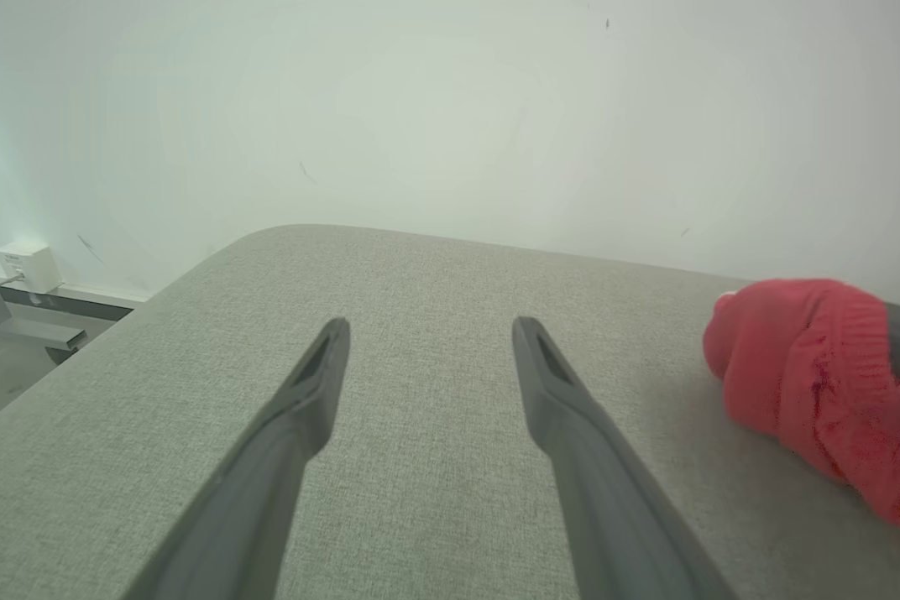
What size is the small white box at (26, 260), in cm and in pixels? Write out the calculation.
Actual size ≈ 9.8 cm
Edge pixels: (20, 242), (38, 292)
Size in pixels = √((38 - 20)² + (292 - 242)²) = 53 px
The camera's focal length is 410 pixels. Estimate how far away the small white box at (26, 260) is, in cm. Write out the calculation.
Distance from the camera = focal length · actual size / size in pixels = 410 · 9.8 / 53 = 75.8 cm
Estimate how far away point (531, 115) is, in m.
0.537
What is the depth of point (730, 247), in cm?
58.4
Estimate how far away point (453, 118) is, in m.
0.554
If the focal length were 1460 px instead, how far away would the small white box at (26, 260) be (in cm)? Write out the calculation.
Distance from the camera = focal length · actual size / size in pixels = 1460 · 9.8 / 53 = 270.0 cm
